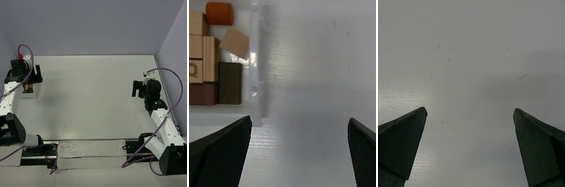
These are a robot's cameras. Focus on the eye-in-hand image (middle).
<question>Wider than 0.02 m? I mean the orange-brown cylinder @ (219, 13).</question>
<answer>Yes</answer>
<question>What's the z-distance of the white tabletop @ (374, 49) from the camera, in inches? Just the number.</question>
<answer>12.6</answer>
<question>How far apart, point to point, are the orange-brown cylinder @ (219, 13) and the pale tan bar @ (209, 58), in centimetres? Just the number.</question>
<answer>6.0</answer>
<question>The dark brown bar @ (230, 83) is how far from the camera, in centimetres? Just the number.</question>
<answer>28.5</answer>
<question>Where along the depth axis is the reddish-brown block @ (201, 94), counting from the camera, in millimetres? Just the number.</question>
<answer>277</answer>
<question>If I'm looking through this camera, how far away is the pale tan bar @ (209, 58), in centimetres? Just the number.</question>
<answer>26.5</answer>
